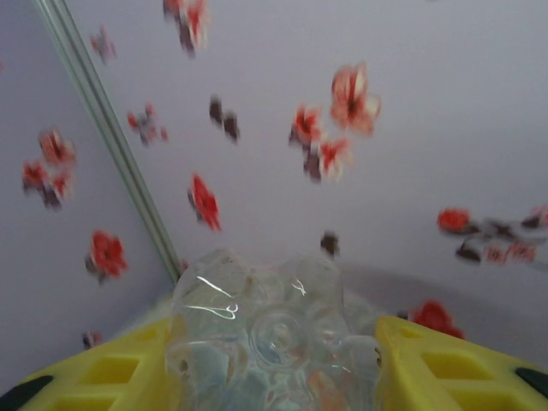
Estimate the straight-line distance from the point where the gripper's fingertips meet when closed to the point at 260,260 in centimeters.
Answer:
51.0

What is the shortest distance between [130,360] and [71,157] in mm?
682

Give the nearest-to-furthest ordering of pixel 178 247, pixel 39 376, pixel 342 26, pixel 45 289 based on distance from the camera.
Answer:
pixel 39 376, pixel 342 26, pixel 45 289, pixel 178 247

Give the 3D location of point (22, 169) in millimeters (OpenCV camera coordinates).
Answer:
(-445, -63, 579)

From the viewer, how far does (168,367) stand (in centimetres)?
6.7

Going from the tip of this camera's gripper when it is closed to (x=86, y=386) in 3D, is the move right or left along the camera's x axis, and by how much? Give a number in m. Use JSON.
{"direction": "left", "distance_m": 0.036}

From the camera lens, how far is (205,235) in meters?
0.679

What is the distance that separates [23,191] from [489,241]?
71.1 centimetres

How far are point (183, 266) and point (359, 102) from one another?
25.15 inches

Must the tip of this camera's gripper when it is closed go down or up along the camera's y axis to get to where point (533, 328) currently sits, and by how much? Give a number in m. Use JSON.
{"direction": "down", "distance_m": 0.091}

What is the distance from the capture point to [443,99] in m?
0.291

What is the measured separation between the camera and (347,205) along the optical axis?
0.415m

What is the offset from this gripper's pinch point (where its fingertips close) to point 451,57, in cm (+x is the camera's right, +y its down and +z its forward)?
(14.3, -15.9, 17.9)

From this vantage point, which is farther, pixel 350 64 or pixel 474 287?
pixel 474 287

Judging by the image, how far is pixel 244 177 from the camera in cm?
51.1

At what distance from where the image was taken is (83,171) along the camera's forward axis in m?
0.653

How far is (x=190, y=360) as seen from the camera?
0.227 feet

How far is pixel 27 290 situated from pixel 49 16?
1.603ft

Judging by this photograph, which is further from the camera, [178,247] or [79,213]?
[178,247]

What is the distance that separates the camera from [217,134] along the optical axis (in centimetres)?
50.0

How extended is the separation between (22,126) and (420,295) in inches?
26.91

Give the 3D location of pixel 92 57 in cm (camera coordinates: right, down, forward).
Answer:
(-33.9, -27.3, 60.6)

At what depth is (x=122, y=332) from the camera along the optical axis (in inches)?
28.84

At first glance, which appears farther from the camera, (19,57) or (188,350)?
(19,57)

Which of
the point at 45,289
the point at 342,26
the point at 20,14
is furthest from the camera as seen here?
the point at 45,289

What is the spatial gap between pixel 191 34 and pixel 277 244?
12.90 inches

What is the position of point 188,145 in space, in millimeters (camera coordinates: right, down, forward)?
(-147, -101, 559)
